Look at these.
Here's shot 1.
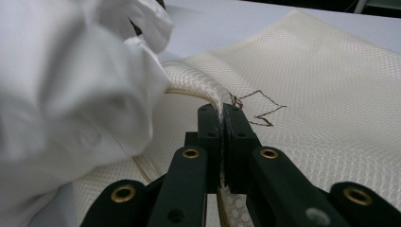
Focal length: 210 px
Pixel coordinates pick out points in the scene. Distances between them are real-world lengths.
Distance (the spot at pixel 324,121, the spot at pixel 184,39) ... 257 mm.
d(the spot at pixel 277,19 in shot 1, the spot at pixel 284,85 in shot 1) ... 189 mm.
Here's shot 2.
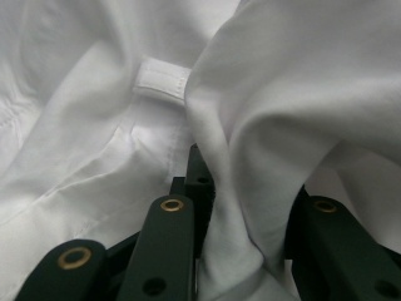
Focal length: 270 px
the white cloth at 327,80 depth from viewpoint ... 62 mm.
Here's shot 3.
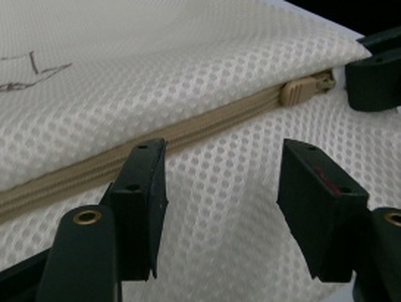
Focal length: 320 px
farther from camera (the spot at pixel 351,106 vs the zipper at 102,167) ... The spot at pixel 351,106.
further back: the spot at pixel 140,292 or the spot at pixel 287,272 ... The spot at pixel 287,272.
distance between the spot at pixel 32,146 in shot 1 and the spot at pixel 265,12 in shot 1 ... 408 mm.
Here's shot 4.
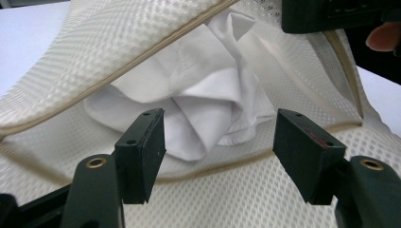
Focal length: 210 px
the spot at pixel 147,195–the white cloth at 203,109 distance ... 116 mm.
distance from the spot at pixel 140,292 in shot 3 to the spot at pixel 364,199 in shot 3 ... 65 mm.
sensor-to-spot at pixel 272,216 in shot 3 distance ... 108 mm.
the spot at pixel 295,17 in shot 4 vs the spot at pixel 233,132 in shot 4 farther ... The spot at pixel 233,132 in shot 4.
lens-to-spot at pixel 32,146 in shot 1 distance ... 97 mm.
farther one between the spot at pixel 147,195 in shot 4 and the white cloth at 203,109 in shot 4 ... The white cloth at 203,109 in shot 4.
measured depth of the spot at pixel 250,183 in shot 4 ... 168 mm.
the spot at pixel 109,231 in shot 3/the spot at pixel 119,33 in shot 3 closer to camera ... The spot at pixel 109,231 in shot 3.
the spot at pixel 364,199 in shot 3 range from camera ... 70 mm.
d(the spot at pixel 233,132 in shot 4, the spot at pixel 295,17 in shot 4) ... 115 mm.
